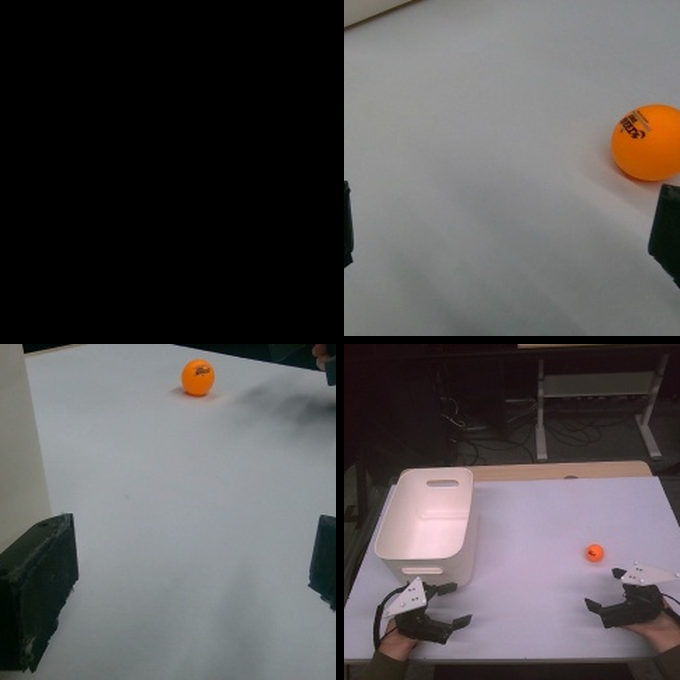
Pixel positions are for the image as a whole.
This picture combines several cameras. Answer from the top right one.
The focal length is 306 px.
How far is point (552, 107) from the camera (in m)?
0.212
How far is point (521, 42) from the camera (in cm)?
27.4
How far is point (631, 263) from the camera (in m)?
0.137
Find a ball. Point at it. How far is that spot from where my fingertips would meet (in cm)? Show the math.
Where the fingertips would meet: at (493, 185), depth: about 11.2 cm
Ball: at (655, 140), depth: about 14.4 cm
Forward = object depth - fingertip depth = 14.4 - 11.2 = 3.2 cm
Right of the fingertips: about 8.0 cm
Down from the fingertips: about -1.9 cm
Straight-line distance = sqrt(forward^2 + right^2 + down^2) = sqrt(3.2^2 + 8.0^2 + (-1.9)^2) = 8.8 cm
